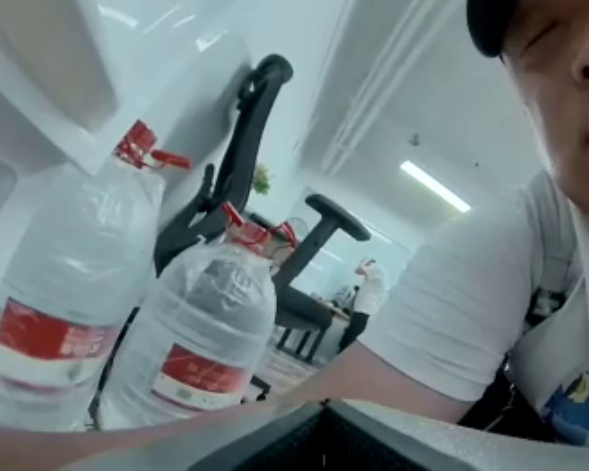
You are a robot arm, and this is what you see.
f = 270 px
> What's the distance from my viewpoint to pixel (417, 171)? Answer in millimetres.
3799 millimetres
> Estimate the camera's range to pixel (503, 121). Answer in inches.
102.9 inches
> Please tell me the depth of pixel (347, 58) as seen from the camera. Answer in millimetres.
2668 millimetres
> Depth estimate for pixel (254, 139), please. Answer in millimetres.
809 millimetres
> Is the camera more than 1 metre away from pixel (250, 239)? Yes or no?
no
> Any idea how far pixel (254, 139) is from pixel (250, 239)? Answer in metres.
0.374 metres
